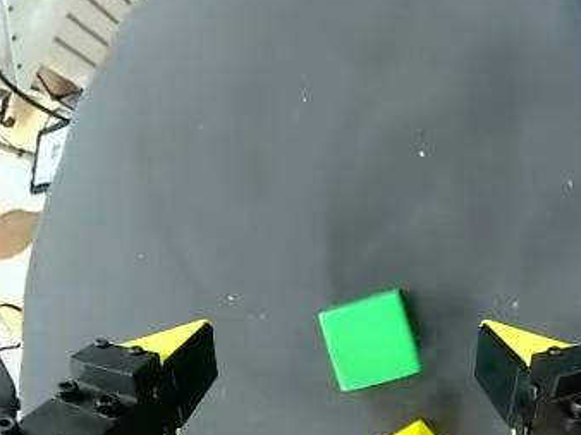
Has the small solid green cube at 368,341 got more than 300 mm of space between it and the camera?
No
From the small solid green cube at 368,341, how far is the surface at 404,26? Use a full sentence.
The actual distance between the small solid green cube at 368,341 and the surface at 404,26 is close to 148 mm.
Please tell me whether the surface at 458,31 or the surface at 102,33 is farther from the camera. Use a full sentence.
Of the pair the surface at 458,31 and the surface at 102,33, the one farther out is the surface at 102,33.
